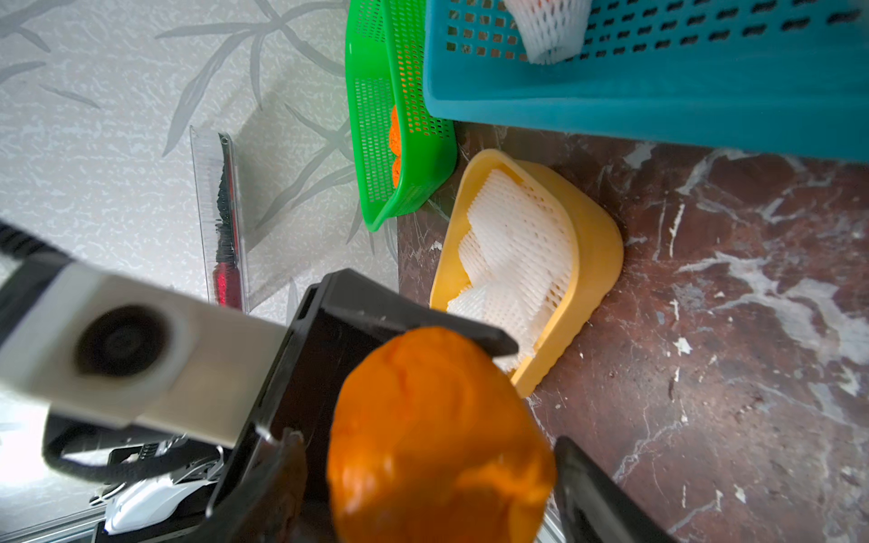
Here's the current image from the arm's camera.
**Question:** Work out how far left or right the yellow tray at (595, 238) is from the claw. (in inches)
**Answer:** 4.4 in right

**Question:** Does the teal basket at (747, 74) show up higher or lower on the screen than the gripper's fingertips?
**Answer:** higher

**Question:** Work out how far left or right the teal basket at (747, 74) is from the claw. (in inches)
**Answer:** 6.6 in right

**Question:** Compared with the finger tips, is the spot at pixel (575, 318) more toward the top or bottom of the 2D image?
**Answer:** top

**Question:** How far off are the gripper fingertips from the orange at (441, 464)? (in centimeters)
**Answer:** 2.6 cm

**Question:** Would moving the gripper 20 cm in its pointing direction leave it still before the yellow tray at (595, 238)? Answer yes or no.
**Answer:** no

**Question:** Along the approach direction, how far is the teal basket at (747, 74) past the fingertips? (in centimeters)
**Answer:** 12.6 cm

